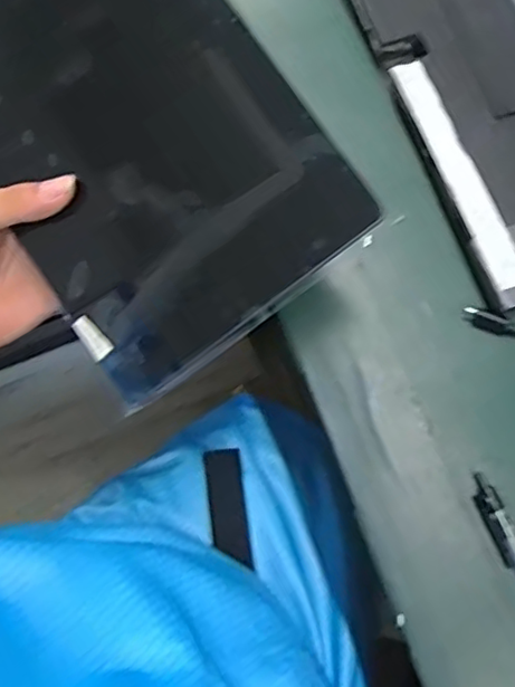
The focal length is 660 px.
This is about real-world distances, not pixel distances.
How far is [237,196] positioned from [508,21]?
25.3cm

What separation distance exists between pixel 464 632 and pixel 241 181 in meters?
0.28

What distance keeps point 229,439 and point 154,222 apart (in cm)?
29.1

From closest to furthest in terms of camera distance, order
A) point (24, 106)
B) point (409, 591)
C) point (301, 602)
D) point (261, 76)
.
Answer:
1. point (261, 76)
2. point (24, 106)
3. point (409, 591)
4. point (301, 602)

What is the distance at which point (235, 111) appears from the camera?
12.85 inches

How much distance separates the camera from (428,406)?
1.338ft

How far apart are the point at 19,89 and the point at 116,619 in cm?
29.2

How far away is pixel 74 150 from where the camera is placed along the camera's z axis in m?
0.35

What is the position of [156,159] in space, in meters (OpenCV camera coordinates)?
(-0.051, -0.096, 0.340)

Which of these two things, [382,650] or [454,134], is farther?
[382,650]

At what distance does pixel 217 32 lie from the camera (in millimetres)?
321

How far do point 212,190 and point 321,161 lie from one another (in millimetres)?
58

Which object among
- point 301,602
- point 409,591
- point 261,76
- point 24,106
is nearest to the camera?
point 261,76

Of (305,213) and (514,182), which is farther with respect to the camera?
(514,182)

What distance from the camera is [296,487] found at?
1.945ft

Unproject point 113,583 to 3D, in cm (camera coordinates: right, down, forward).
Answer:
(-7.9, 13.3, 41.9)

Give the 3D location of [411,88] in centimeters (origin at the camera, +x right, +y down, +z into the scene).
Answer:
(10.4, -17.4, 41.9)

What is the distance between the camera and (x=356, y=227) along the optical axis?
1.048 feet

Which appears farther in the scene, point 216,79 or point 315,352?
point 315,352

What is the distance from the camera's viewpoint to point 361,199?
31.6 centimetres

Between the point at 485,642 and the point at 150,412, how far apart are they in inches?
26.26

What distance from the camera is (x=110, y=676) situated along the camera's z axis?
0.37m

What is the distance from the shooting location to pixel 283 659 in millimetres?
456
